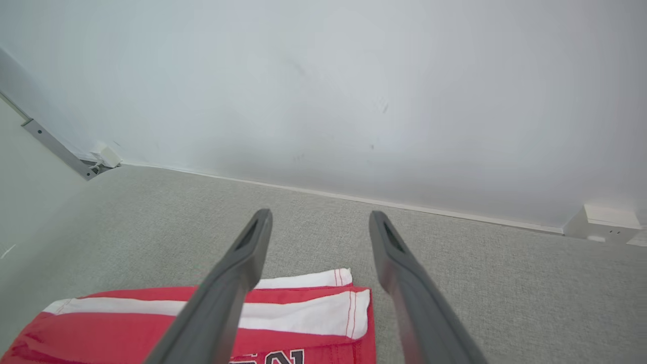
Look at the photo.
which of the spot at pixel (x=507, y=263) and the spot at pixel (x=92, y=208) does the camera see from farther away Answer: The spot at pixel (x=92, y=208).
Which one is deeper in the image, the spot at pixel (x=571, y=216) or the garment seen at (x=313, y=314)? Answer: The spot at pixel (x=571, y=216).
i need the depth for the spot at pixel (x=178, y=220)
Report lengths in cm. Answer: 35 cm.
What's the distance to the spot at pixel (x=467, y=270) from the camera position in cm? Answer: 24 cm.
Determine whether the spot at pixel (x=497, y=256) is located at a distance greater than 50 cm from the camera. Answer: No.
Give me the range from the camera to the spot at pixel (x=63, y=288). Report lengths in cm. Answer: 32 cm.
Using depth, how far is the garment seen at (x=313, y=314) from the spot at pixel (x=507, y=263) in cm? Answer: 19 cm.
